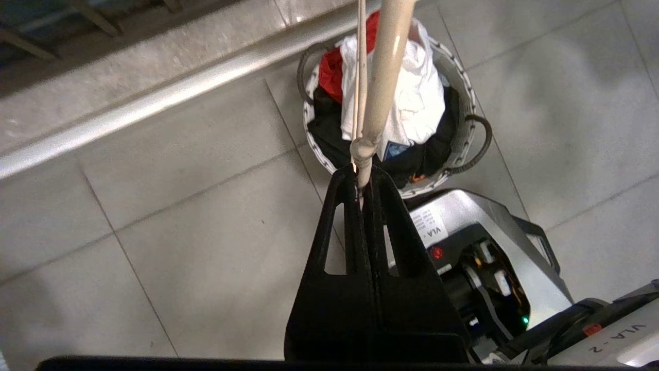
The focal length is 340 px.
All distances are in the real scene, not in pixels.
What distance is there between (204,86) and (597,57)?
1.271m

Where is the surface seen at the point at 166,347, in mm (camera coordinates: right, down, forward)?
(-496, 483, 1025)

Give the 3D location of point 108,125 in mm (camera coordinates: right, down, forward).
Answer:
(-588, -176, 897)

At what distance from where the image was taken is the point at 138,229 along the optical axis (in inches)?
39.72

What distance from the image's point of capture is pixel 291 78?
1.023 metres

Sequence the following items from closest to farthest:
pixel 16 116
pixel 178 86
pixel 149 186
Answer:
pixel 16 116 < pixel 178 86 < pixel 149 186

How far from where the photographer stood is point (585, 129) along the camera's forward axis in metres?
1.116

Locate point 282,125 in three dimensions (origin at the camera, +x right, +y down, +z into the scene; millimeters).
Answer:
(-139, -199, 1031)

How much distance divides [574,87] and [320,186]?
917 mm

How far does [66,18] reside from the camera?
0.618 meters

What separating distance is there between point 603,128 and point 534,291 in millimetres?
682

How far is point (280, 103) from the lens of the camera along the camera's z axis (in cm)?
102.7

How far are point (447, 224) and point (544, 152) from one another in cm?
55.4

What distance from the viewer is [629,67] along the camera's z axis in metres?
1.118

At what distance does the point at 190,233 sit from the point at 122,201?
8.68 inches

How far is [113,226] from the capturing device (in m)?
1.002

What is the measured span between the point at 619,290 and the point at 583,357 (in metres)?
1.149

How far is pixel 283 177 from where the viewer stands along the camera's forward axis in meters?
1.039

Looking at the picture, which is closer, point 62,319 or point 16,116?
point 16,116

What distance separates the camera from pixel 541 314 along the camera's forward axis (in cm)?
85.6

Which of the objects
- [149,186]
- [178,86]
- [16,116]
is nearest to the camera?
[16,116]

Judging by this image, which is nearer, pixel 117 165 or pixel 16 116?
pixel 16 116

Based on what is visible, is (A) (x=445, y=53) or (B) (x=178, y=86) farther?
(B) (x=178, y=86)
